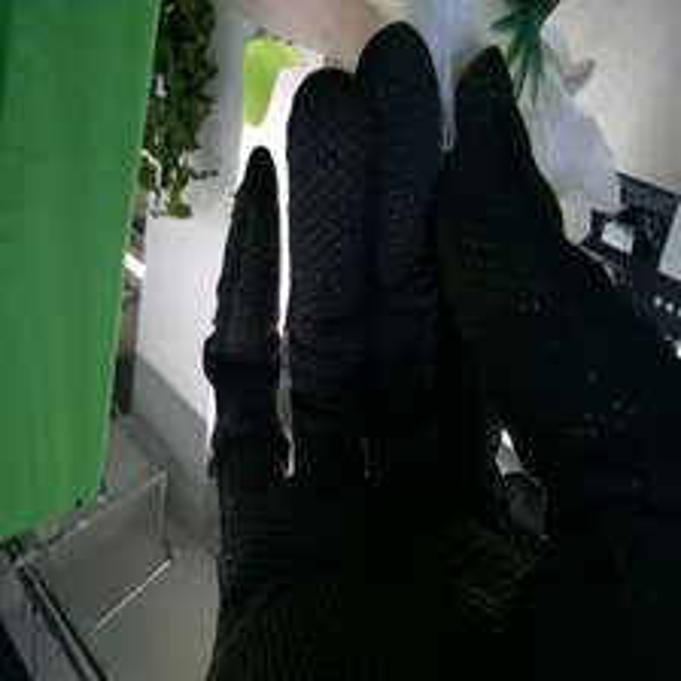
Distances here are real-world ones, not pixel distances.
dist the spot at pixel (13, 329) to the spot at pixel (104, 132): 42.9 centimetres.
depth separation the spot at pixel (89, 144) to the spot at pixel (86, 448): 18.1 centimetres.
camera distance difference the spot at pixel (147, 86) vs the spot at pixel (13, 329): 17.9 centimetres.
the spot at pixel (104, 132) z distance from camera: 111.1 centimetres.
